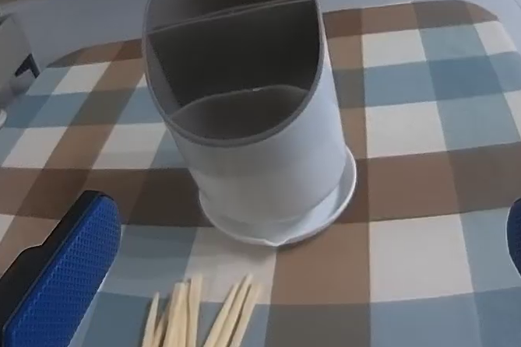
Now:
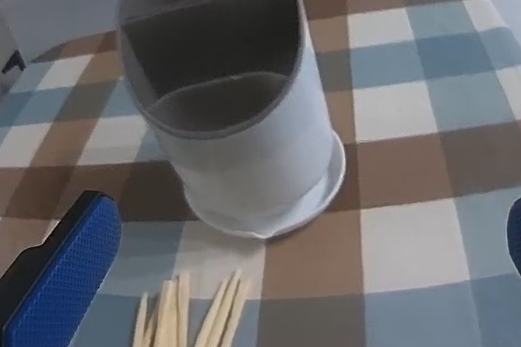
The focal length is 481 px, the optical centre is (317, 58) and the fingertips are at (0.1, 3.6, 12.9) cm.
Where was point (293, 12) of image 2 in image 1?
[315, 30]
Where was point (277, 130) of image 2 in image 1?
[294, 142]
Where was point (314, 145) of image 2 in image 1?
[328, 159]
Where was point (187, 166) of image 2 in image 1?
[205, 172]
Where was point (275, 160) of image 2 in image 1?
[290, 171]
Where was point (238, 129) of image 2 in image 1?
[257, 139]
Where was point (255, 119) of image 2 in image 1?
[274, 130]
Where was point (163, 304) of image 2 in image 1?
[174, 305]
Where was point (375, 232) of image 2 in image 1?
[383, 243]
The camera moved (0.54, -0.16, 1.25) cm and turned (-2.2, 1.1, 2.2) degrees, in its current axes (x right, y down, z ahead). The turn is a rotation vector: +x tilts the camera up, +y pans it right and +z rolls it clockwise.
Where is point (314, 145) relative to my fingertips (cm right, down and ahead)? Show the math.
Match in image 1: (328, 159)
Lens distortion: small
Without the rotation = (328, 159) rotated by (2.2, -1.1, -2.2) degrees = (322, 140)
Parallax in x = 322 − 314 = 8 px, too small to triangulate
Depth by eye ≈ 28.5 cm
Right of the camera = (x − centre x) × depth ÷ focal length = (314 − 317) × 28.5 ÷ 481 = -0.2 cm
Down from the camera = (y − centre y) × depth ÷ focal length = (145 − 58) × 28.5 ÷ 481 = 5.2 cm
From the fingertips = (right, down, depth) − fingertips = (-0.2, 5.2, 28.5) − (0.1, 3.6, 12.9) = (-0.3, 1.6, 15.6) cm
Would the fingertips close on that exact spot? no
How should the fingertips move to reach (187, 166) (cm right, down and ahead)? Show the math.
Match in image 1: (205, 172)
Lens distortion: too large to triangulate
Depth by eye ≈ 26.1 cm
Right of the camera ≈ -7.4 cm
Down from the camera ≈ 6.1 cm
From the fingertips = (right, down, depth) − fingertips = (-7.4, 6.1, 26.1) − (0.1, 3.6, 12.9) = (-7.5, 2.5, 13.2) cm
Would the fingertips close on that exact spot? no
